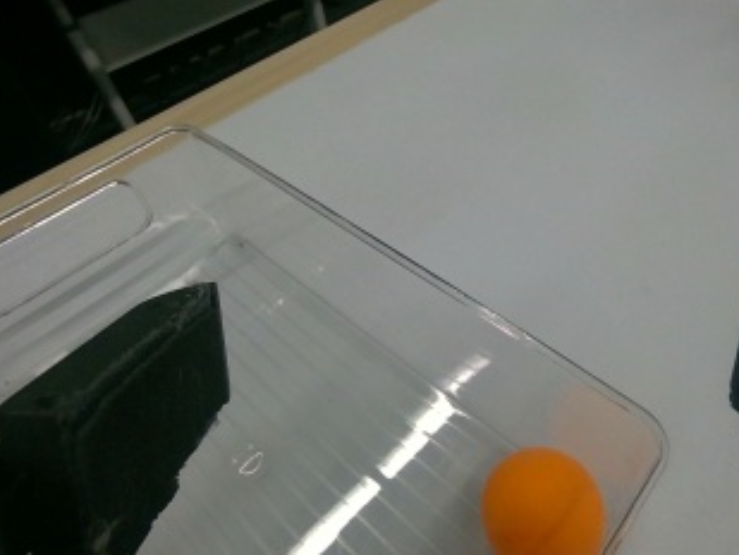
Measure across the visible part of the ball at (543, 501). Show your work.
Actual span ≈ 4.0 cm
Opposite edges: (481, 501), (601, 501)
Span in pixels = 601 - 481 = 120 px
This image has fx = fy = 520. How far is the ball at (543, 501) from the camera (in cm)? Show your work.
Depth = focal length * actual span / span in pixels = 520 * 4.0 / 120 = 17.3 cm
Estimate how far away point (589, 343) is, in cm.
24.8
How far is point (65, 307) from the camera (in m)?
0.295
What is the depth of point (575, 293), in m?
0.269
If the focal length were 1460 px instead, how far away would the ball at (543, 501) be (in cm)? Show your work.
Depth = focal length * actual span / span in pixels = 1460 * 4.0 / 120 = 48.7 cm
